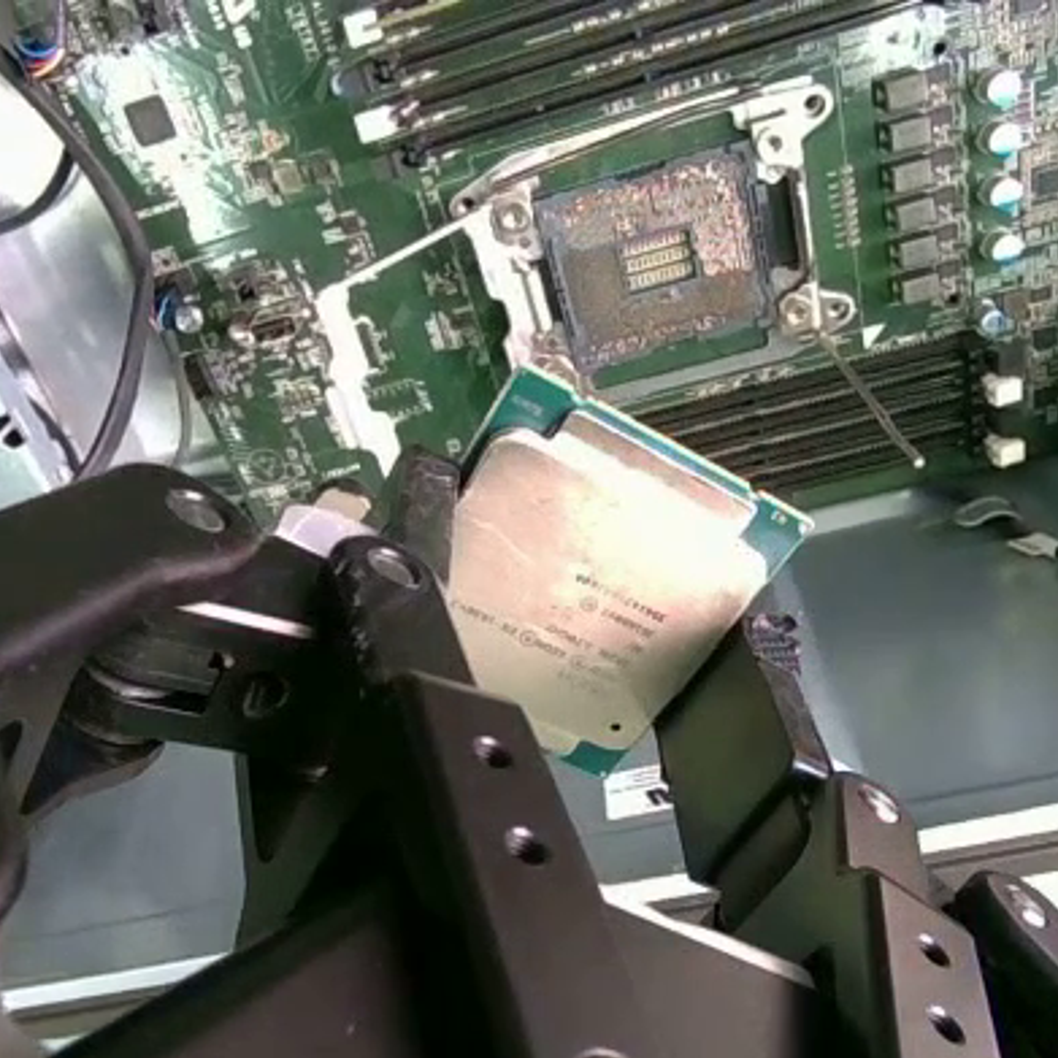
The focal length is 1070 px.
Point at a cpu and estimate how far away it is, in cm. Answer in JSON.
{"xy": [607, 604], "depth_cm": 14.6}
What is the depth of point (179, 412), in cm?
34.1
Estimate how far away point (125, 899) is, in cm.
28.0
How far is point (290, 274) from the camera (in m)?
0.30
